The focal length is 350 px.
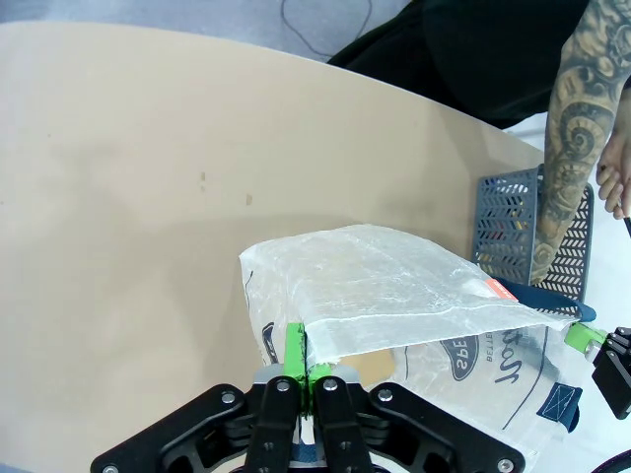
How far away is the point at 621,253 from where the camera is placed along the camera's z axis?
900 mm

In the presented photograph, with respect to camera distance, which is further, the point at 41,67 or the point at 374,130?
the point at 374,130

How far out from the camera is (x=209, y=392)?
10.2 cm

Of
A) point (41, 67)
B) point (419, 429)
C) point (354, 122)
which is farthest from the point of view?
point (354, 122)

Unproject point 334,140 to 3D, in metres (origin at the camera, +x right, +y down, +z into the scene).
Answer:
(0.012, -0.111, 0.330)

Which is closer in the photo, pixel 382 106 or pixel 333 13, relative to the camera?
pixel 382 106

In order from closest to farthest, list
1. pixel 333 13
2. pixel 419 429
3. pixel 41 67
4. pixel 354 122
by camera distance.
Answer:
1. pixel 419 429
2. pixel 41 67
3. pixel 354 122
4. pixel 333 13

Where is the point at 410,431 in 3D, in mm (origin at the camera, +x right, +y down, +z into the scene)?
(25, 50, 91)

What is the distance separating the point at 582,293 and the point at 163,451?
0.72 meters

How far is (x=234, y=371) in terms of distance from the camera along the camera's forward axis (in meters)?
0.30

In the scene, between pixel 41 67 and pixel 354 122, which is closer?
pixel 41 67

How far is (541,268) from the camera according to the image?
1.221 ft

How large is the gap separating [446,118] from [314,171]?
0.19 m

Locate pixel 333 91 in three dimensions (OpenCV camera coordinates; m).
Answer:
(0.011, -0.161, 0.324)

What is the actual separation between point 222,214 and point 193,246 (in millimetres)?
36

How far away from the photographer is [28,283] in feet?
0.71

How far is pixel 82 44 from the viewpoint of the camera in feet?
0.71

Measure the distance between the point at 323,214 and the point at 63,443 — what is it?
335 mm

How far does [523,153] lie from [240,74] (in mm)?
422

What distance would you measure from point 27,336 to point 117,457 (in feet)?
0.80

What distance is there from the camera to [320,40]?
131.0 centimetres

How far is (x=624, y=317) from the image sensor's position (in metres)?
0.87

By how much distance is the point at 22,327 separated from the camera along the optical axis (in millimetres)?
214
